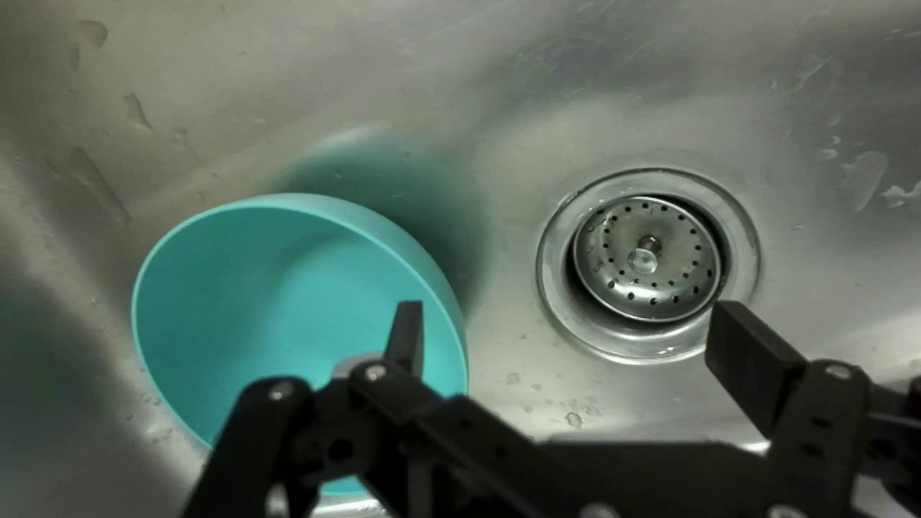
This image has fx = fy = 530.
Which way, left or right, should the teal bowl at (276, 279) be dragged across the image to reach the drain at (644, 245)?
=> right
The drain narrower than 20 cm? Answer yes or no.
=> yes
